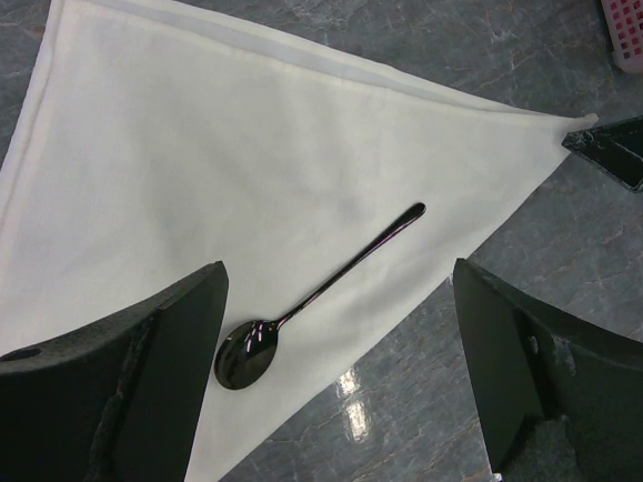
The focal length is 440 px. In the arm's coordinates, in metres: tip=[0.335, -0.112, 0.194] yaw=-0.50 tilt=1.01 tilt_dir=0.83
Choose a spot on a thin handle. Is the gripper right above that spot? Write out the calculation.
Thin handle: pixel (415, 212)
Spot straight below the gripper: (254, 262)
Gap right in the picture ~ 0.135 m
Gap up in the picture ~ 0.040 m
Picture right, in the arm's axes = (cos(yaw), sin(yaw)) = (cos(-0.50), sin(-0.50)) = (0.878, -0.479)
Picture up, in the arm's axes = (-sin(yaw), cos(yaw)) = (0.479, 0.878)
Move = gap right * picture right + gap up * picture up = 0.135 * (0.878, -0.479) + 0.040 * (0.479, 0.878) = (0.138, -0.030) m
New position = tip + move = (0.335, -0.112) + (0.138, -0.030) = (0.473, -0.142) m
Distance to move = sqrt(0.138**2 + (-0.030)**2) = 0.141 m
Lined up (within 0.02 m)? 0.141 >= 0.02, so no
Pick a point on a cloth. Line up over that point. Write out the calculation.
Cloth: pixel (188, 137)
Spot straight below the gripper: (254, 262)
Gap right in the picture ~ -0.048 m
Gap up in the picture ~ 0.089 m
Picture right, in the arm's axes = (cos(yaw), sin(yaw)) = (cos(-0.50), sin(-0.50)) = (0.878, -0.479)
Picture up, in the arm's axes = (-sin(yaw), cos(yaw)) = (0.479, 0.878)
Move = gap right * picture right + gap up * picture up = -0.048 * (0.878, -0.479) + 0.089 * (0.479, 0.878) = (0.000, 0.101) m
New position = tip + move = (0.335, -0.112) + (0.000, 0.101) = (0.335, -0.011) m
Distance to move = sqrt(0.000**2 + 0.101**2) = 0.101 m
Already lined up (within 0.02 m)? 0.101 >= 0.02, so no
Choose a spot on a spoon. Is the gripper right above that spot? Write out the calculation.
Spoon: pixel (247, 351)
Spot straight below the gripper: (254, 262)
Gap right in the picture ~ -0.007 m
Gap up in the picture ~ -0.061 m
Picture right, in the arm's axes = (cos(yaw), sin(yaw)) = (cos(-0.50), sin(-0.50)) = (0.878, -0.479)
Picture up, in the arm's axes = (-sin(yaw), cos(yaw)) = (0.479, 0.878)
Move = gap right * picture right + gap up * picture up = -0.007 * (0.878, -0.479) + (-0.061) * (0.479, 0.878) = (-0.035, -0.050) m
New position = tip + move = (0.335, -0.112) + (-0.035, -0.050) = (0.300, -0.162) m
Distance to move = sqrt((-0.035)**2 + (-0.050)**2) = 0.061 m
Lined up (within 0.02 m)? 0.061 >= 0.02, so no
